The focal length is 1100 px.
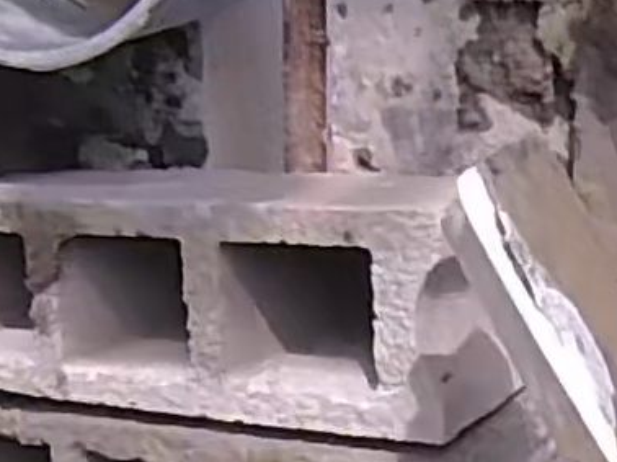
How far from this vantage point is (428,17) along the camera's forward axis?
29.29 inches

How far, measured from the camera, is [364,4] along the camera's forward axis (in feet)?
2.446

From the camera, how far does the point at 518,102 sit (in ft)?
2.426

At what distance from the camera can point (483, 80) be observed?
2.441 ft

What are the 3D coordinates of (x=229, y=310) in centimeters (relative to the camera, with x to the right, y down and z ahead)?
(-4.3, 4.4, 61.1)

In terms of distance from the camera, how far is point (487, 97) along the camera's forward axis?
2.450 ft

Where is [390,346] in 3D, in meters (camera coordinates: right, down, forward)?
(0.042, 0.059, 0.556)

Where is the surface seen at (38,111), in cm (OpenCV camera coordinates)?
(-20.9, -9.3, 87.2)

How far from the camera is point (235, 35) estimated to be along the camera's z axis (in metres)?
0.927

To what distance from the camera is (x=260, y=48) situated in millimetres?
978

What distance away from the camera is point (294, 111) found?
80.0cm

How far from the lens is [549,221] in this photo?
0.424m

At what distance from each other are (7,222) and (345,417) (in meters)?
0.244

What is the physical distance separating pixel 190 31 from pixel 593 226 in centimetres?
47.7

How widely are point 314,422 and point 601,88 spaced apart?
0.298 meters

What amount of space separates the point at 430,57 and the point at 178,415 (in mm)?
297

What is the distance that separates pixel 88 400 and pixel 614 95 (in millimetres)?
382
